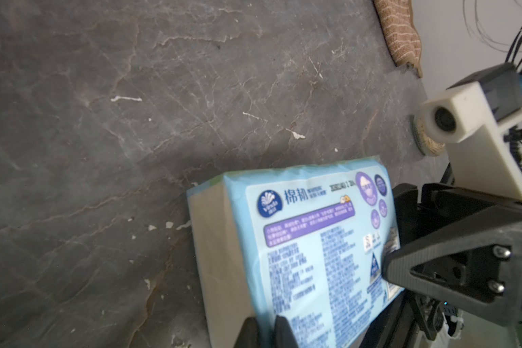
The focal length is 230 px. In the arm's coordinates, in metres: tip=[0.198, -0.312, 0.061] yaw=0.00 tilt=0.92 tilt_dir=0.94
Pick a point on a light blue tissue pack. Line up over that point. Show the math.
Light blue tissue pack: at (315, 216)
Going straight down, the gripper lands at: (210, 302)
Gap right in the image: about 0.025 m
Gap up in the image: about 0.044 m
Image right, in the arm's axes = (cos(yaw), sin(yaw)) = (cos(0.00), sin(0.00)) = (1.000, 0.000)
Image up, in the arm's axes = (-sin(yaw), cos(yaw)) = (0.000, 1.000)
Move = gap right * image right + gap up * image up = 0.025 * (1.000, 0.000) + 0.044 * (0.000, 1.000) = (0.025, 0.044) m
New position = tip + move = (0.198, -0.312) + (0.025, 0.044) = (0.223, -0.268) m
Length of the move = sqrt(0.025^2 + 0.044^2) = 0.051 m
Lined up before moving (within 0.02 m)? 0.051 >= 0.02, so no
